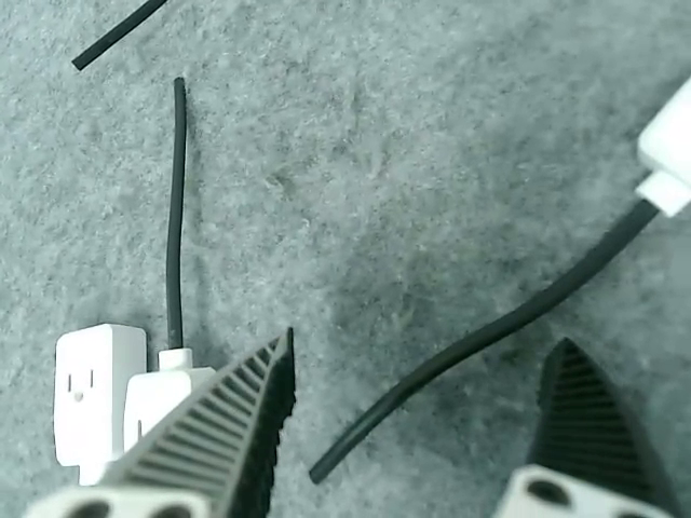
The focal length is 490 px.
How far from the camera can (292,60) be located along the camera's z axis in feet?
0.56

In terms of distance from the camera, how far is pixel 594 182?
0.425 feet

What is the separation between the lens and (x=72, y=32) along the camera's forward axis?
0.22 m

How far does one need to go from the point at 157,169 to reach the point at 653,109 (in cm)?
16.2

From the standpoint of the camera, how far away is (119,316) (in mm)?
179

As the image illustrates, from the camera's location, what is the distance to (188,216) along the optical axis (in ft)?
0.58

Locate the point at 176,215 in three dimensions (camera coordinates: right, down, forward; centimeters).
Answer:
(-5.5, -1.3, 17.1)

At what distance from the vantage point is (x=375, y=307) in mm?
144

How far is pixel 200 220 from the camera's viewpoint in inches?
6.84

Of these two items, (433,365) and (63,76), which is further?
(63,76)

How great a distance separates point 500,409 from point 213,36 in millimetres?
164

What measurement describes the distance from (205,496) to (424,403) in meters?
0.07

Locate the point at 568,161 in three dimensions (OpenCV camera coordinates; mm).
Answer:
(63, -25, 133)

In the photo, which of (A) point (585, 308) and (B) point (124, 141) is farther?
(B) point (124, 141)

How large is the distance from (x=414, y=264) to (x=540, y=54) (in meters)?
0.07

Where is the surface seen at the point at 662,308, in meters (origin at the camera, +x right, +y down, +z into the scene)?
(0.080, 0.013, 0.120)

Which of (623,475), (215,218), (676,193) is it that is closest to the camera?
(623,475)

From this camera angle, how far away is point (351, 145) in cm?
15.7

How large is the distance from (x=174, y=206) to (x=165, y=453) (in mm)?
105

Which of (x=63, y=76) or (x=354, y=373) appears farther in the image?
(x=63, y=76)

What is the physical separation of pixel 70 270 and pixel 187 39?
10.1cm

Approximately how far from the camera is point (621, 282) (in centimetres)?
12.4

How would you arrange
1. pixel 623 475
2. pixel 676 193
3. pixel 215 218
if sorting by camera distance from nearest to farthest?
pixel 623 475, pixel 676 193, pixel 215 218
